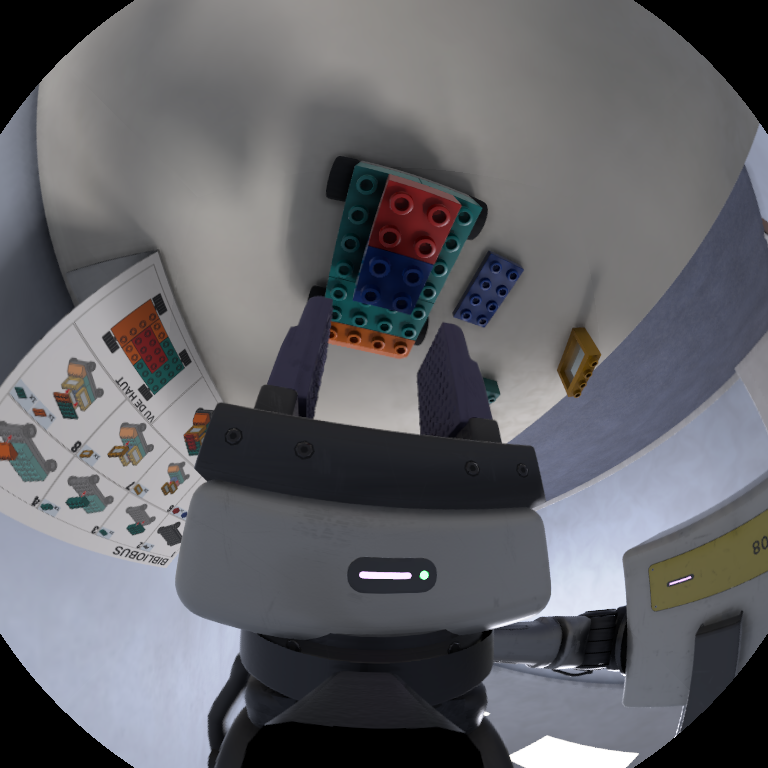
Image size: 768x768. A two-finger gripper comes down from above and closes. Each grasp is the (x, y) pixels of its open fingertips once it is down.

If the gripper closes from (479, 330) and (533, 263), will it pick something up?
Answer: No

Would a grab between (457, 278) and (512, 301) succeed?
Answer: Yes

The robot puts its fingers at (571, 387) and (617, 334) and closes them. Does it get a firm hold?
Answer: No

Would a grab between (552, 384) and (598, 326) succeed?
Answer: Yes

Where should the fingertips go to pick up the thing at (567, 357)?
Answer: [[544, 368], [601, 346]]

